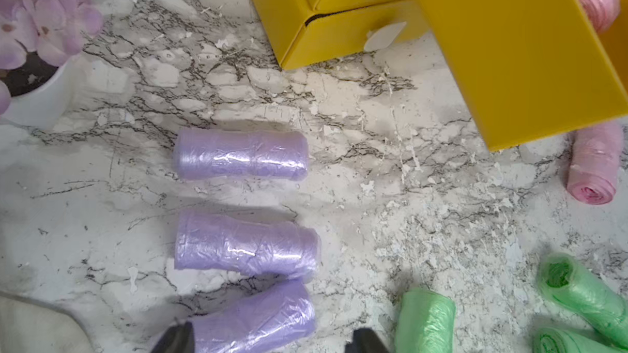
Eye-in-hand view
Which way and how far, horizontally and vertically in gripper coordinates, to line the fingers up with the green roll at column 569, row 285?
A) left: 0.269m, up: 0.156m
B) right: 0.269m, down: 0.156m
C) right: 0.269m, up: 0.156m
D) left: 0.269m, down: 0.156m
B
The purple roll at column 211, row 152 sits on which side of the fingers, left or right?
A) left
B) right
A
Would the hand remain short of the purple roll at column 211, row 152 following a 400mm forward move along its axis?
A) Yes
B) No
B
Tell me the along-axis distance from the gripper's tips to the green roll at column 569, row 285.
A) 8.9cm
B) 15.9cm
B
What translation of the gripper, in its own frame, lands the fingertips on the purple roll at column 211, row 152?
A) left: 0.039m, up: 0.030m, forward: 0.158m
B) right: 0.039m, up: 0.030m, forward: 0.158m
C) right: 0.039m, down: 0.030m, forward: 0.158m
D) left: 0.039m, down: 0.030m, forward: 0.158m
D
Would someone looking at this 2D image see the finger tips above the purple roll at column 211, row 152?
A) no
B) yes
A
